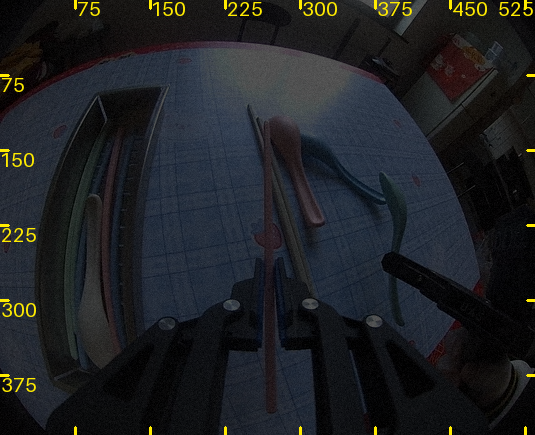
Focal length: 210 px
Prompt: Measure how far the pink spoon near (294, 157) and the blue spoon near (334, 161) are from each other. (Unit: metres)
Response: Roughly 0.051 m

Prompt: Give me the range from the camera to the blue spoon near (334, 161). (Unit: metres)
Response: Roughly 0.223 m

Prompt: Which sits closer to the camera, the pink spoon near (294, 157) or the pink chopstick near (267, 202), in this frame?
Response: The pink chopstick

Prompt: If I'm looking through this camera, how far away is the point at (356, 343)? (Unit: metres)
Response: Roughly 0.064 m

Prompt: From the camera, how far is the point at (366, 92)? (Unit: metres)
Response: Roughly 0.376 m

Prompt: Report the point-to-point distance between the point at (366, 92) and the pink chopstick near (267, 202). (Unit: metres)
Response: Roughly 0.426 m

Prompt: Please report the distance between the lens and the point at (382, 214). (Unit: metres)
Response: Roughly 0.232 m

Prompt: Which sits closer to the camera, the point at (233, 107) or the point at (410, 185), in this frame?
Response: The point at (233, 107)

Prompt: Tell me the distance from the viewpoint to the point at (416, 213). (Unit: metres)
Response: Roughly 0.257 m

